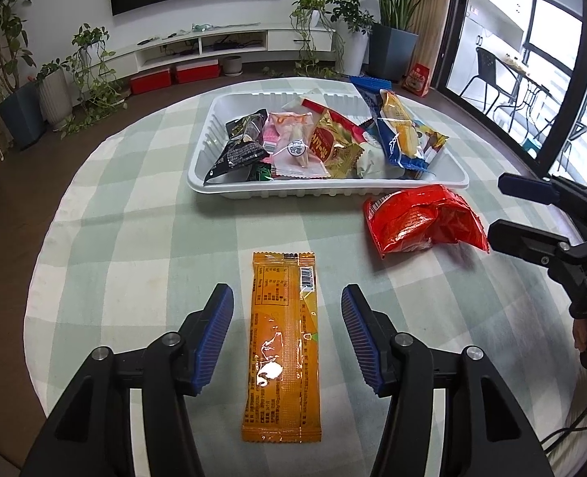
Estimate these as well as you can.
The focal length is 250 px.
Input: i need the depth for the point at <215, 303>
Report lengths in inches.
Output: Somewhere near 4.0 inches.
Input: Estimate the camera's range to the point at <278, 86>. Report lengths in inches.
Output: 15.4 inches, roughly.
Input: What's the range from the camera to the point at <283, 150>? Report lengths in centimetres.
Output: Maybe 21.2 centimetres.
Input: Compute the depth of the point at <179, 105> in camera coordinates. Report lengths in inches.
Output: The depth is 13.3 inches.
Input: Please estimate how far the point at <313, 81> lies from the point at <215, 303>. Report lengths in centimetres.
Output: About 47.6 centimetres.
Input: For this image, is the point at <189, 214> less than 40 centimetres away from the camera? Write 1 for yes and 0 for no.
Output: 1
